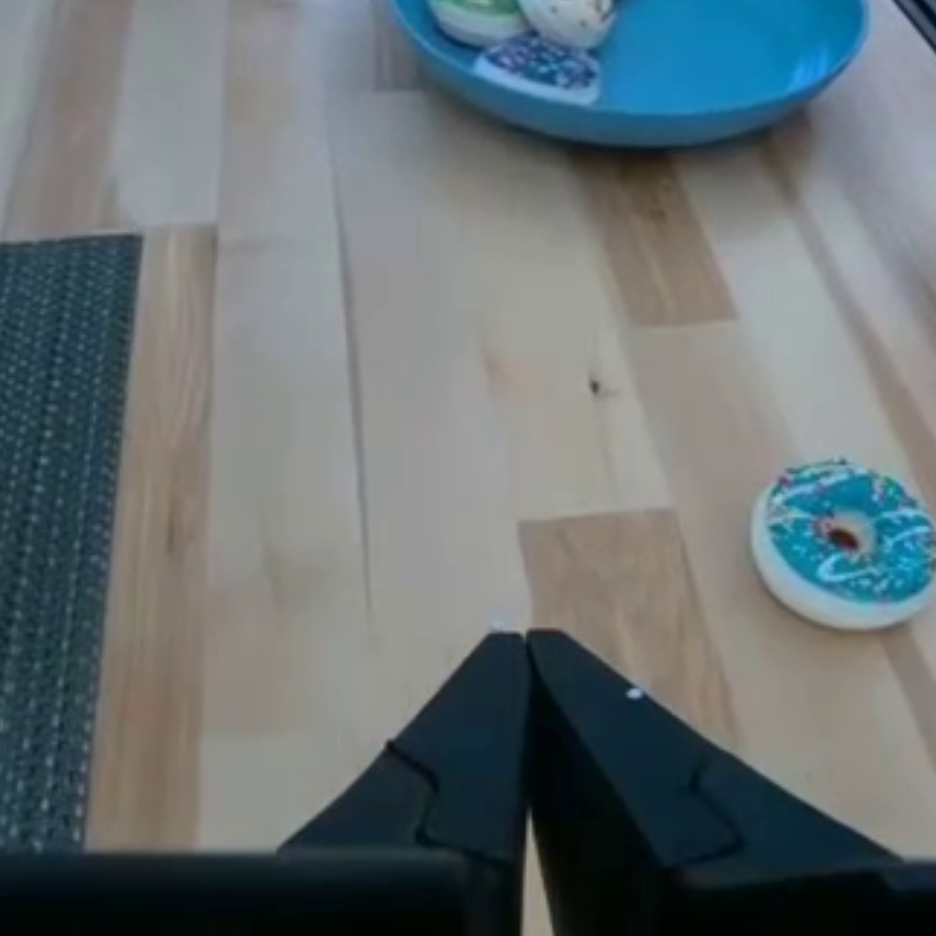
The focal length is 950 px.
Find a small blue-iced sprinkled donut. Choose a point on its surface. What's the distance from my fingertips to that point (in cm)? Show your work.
Where the fingertips would meet: pixel (533, 679), depth ≈ 11.0 cm
Small blue-iced sprinkled donut: pixel (841, 530), depth ≈ 25.0 cm
Ahead = object depth − fingertip depth = 25.0 − 11.0 = 14.0 cm
Right of the fingertips ≈ 9.5 cm
Down from the fingertips ≈ -1.5 cm
Total distance = √(ahead² + right² + down²) = √(14.0² + 9.5² + (-1.5)²) = 17.0 cm
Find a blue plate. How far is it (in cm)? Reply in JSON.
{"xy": [725, 50], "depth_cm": 41.2}
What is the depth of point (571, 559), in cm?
26.2
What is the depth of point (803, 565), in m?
0.242
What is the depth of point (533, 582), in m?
0.258
